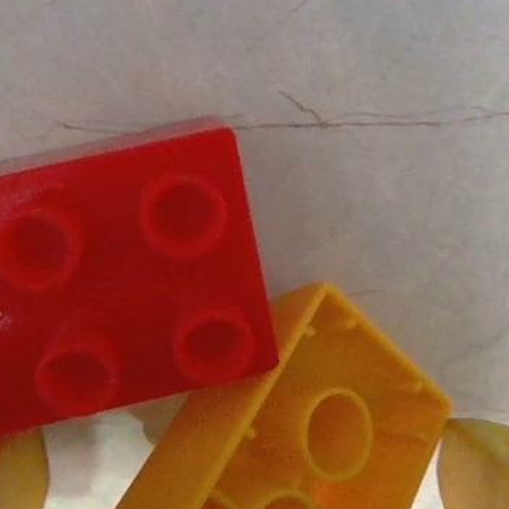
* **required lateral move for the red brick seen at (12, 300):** Left.
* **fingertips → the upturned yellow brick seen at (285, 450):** 1.7 cm.
